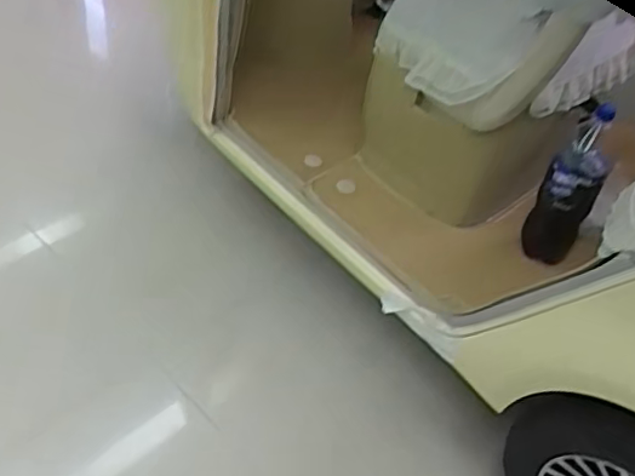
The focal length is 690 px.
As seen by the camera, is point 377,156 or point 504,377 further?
point 377,156

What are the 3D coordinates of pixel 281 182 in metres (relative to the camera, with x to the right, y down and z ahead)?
(-0.079, -0.123, 1.535)

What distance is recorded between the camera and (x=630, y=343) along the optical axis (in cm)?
104.4

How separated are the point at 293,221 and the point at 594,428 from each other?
72.7 centimetres

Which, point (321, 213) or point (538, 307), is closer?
point (538, 307)

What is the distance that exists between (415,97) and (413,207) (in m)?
0.245

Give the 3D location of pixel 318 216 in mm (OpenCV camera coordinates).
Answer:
(1, -47, 1492)

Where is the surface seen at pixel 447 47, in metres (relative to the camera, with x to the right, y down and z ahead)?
(0.259, -0.379, 1.407)

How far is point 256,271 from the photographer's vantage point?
1.839 m

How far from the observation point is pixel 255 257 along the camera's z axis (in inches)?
73.33

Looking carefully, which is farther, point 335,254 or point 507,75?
point 335,254

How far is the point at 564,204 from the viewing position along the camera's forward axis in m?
1.358

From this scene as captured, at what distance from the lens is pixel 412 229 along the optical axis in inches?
61.19

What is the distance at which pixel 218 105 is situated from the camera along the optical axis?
173.6cm

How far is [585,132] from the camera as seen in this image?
1.332 metres

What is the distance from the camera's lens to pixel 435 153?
4.753 feet

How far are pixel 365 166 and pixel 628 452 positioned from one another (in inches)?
30.94

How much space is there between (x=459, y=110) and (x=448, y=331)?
0.419 m

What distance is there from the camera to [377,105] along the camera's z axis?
1507 millimetres

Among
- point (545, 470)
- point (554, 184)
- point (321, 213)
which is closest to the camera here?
point (545, 470)

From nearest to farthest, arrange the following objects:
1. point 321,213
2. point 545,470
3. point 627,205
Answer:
1. point 627,205
2. point 545,470
3. point 321,213

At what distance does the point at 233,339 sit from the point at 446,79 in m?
1.079

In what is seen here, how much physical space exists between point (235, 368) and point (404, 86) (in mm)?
1109
